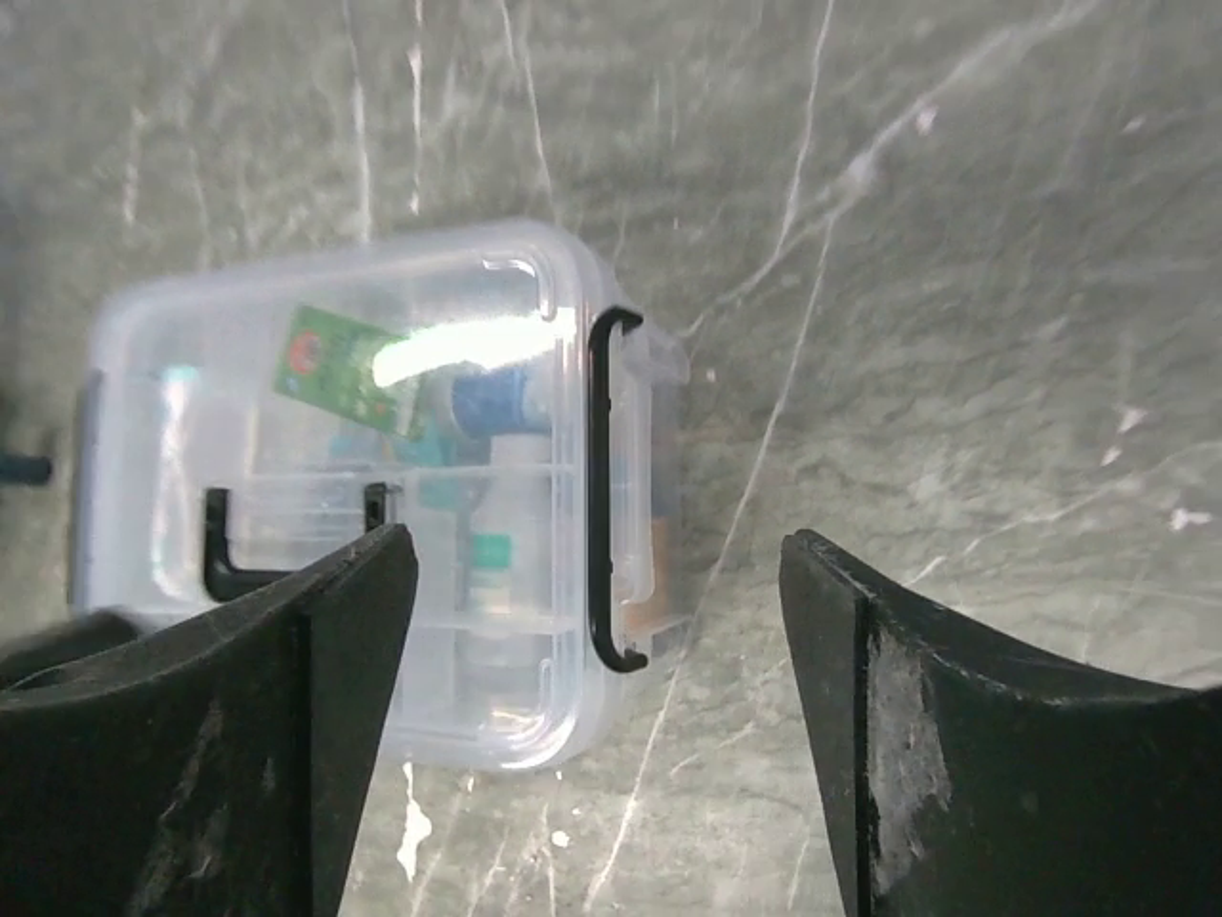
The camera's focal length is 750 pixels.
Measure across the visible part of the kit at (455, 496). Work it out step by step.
Real size ≈ 24.4 cm
Edge pixels: (72, 500), (676, 495)
Size in pixels = √((676 - 72)² + (500 - 495)²) = 604 px
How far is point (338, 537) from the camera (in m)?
0.244
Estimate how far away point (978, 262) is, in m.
0.306
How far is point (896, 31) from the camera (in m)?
0.325
